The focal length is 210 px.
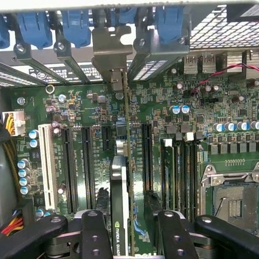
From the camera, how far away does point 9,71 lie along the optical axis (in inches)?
5.31

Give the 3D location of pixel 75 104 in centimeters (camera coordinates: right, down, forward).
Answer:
(-5.5, -2.6, 21.4)

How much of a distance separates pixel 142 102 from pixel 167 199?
0.349ft

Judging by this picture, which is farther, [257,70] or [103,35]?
[257,70]

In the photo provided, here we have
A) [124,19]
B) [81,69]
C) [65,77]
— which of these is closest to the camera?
[124,19]

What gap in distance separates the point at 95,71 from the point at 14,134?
97mm

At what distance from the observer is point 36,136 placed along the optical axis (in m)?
0.206

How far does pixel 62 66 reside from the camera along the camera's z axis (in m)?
0.133

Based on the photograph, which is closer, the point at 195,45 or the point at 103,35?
the point at 103,35

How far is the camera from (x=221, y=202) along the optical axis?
0.236m

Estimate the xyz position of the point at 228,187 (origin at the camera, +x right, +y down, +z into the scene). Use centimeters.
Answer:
(10.7, 6.3, 23.5)

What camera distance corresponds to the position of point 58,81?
0.197 meters

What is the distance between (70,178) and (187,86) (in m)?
0.154

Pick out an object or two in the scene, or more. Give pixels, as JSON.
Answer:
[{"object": "gpu", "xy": [120, 200]}]

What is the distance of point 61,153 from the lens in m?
0.217

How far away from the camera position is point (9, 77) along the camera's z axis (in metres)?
0.153

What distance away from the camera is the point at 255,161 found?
0.236m

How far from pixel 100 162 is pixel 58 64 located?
0.397ft
